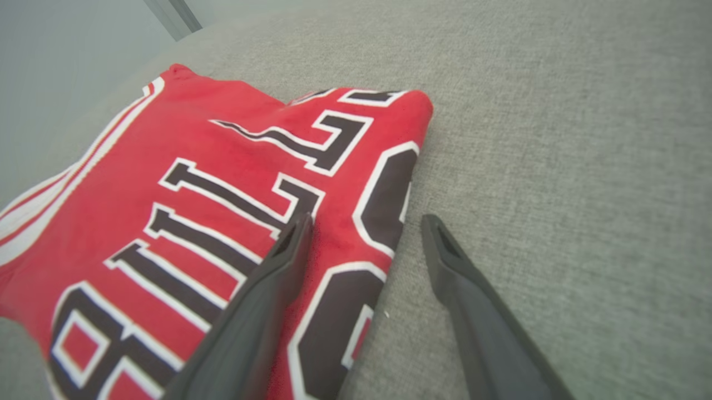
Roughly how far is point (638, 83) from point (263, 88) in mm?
197

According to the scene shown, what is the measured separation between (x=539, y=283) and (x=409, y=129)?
6.4 cm

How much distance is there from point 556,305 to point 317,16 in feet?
0.92

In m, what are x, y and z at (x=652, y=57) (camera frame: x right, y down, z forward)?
(0.122, -0.059, 0.105)

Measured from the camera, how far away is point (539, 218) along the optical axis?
0.273 ft

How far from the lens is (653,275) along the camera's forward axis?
0.218ft

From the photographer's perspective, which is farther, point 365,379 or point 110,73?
point 110,73

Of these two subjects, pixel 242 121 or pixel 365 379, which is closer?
pixel 365 379

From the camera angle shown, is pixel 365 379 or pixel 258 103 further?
pixel 258 103

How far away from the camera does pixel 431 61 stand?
5.77 inches

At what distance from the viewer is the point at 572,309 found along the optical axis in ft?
0.22

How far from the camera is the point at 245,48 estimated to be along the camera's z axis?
25.8cm

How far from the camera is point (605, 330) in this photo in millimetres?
64

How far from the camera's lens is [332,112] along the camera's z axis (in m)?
0.12

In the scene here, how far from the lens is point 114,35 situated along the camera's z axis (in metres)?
0.65

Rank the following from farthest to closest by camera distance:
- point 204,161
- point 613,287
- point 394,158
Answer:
point 204,161, point 394,158, point 613,287

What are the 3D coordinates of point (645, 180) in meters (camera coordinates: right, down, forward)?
(0.088, -0.006, 0.079)

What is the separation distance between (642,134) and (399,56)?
11.8 cm

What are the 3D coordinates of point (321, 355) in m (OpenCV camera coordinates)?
(-0.009, 0.043, 0.074)

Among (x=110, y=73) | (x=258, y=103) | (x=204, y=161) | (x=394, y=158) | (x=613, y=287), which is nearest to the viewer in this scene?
(x=613, y=287)

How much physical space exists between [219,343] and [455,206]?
0.258 feet

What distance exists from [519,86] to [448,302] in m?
0.10

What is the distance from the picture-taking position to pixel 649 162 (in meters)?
0.08
